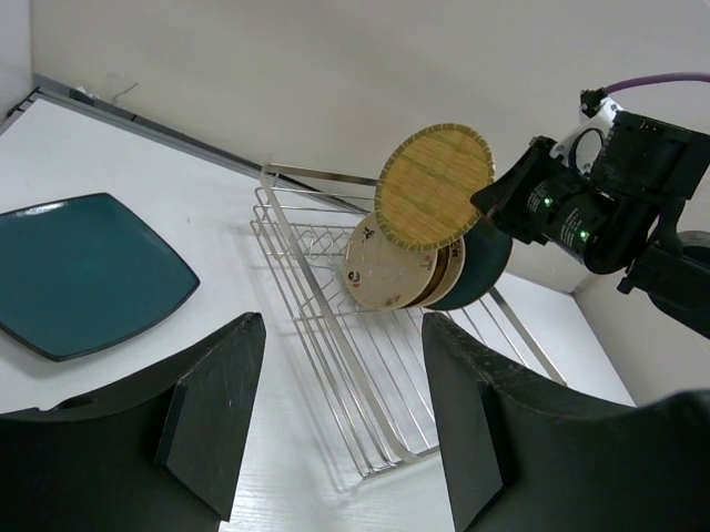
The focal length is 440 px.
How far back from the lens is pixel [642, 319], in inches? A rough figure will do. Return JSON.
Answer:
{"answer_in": 36}
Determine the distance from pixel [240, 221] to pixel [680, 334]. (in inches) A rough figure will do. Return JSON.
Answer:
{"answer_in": 34}
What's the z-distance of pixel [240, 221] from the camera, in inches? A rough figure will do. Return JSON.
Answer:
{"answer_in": 25}
